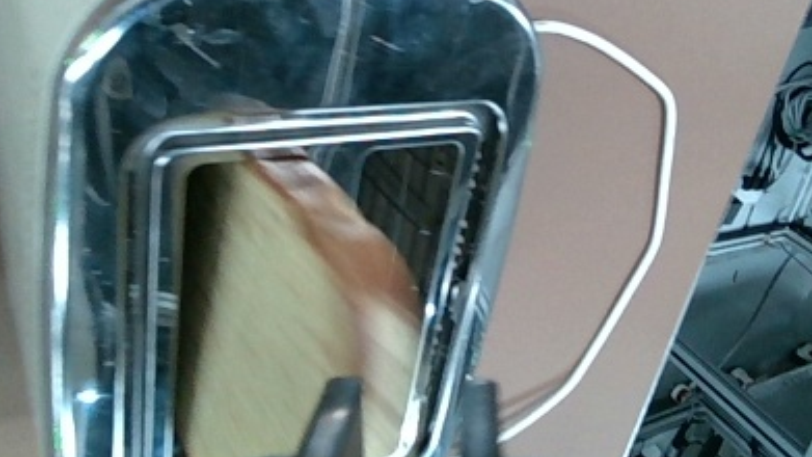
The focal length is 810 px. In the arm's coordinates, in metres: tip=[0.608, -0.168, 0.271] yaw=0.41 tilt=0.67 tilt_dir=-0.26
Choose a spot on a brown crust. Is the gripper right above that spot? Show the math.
Brown crust: at (345, 225)
Spot straight below the gripper: (352, 340)
Gap right in the picture ≈ 0.012 m
Gap up in the picture ≈ 0.011 m
Picture right, in the arm's axes = (cos(yaw), sin(yaw)) = (cos(0.41), sin(0.41)) = (0.917, 0.399)
Picture up, in the arm's axes = (-sin(yaw), cos(yaw)) = (-0.399, 0.917)
Move = gap right × picture right + gap up × picture up = 0.012 × (0.917, 0.399) + 0.011 × (-0.399, 0.917) = (0.007, 0.015) m
New position = tip + move = (0.608, -0.168) + (0.007, 0.015) = (0.615, -0.153) m
Distance to move = √(0.007² + 0.015²) = 0.017 m
Lined up (within 0.02 m)? 0.017 < 0.02, so yes
